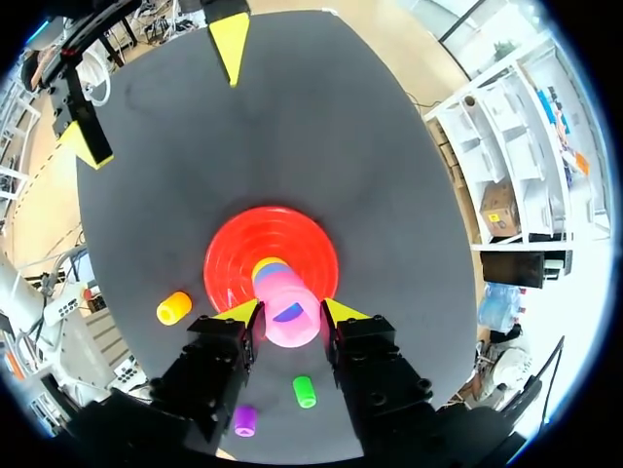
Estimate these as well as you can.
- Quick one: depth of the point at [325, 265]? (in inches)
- 10.0 inches
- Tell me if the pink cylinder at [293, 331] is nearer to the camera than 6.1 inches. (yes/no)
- yes
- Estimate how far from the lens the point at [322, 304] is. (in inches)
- 4.0 inches
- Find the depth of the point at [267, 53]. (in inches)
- 11.0 inches
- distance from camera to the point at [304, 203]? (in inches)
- 10.9 inches
